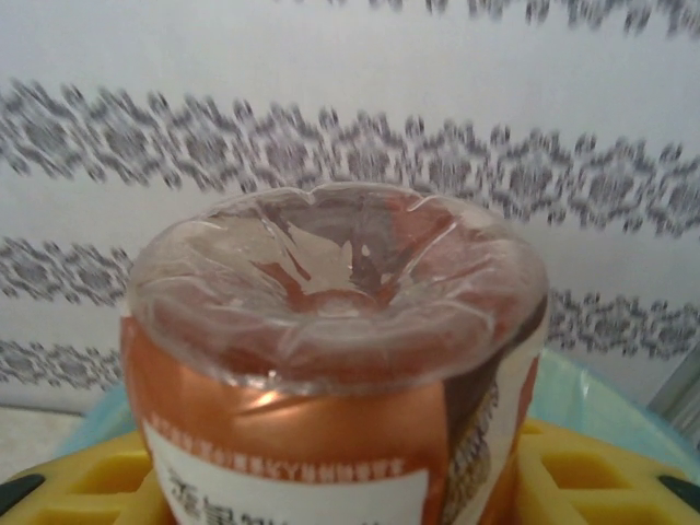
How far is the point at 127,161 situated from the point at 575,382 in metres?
0.333

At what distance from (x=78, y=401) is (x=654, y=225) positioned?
0.613m

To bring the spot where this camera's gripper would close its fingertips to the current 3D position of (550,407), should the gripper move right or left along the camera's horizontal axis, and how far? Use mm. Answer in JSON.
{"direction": "right", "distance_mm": 106}

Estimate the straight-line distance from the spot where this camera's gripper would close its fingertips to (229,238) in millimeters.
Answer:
50

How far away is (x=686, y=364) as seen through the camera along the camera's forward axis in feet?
1.347

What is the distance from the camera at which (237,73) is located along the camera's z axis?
0.283 meters

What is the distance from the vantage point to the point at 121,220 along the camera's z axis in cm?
35.5

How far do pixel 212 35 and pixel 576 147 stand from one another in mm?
255

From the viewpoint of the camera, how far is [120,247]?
0.371 m

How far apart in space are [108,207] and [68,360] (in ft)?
0.711

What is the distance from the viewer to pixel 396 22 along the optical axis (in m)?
0.260

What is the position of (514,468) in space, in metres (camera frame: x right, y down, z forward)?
(0.026, 0.031, 0.066)

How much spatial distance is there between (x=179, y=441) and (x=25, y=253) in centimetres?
42.5

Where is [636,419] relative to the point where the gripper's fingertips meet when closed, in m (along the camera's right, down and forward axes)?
(0.131, 0.035, 0.103)

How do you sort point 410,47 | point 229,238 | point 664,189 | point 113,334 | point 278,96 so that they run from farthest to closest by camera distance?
point 113,334, point 664,189, point 278,96, point 410,47, point 229,238

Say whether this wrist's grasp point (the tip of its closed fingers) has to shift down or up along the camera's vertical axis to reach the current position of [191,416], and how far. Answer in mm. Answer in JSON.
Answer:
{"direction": "up", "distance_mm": 17}

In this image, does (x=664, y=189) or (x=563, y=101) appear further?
(x=664, y=189)

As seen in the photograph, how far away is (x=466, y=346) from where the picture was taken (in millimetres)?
62

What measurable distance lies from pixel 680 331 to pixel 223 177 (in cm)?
42.5

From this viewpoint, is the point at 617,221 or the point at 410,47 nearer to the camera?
the point at 410,47

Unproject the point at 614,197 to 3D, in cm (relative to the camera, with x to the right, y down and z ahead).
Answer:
(19.7, -5.2, 31.8)

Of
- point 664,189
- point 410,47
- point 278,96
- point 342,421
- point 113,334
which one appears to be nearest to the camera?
point 342,421

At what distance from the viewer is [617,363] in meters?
0.420

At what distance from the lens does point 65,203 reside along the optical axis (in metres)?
0.348

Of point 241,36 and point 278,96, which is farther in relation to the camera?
point 278,96

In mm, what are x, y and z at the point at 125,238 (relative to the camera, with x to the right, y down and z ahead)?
(-192, -24, 366)

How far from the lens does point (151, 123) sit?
30.6cm
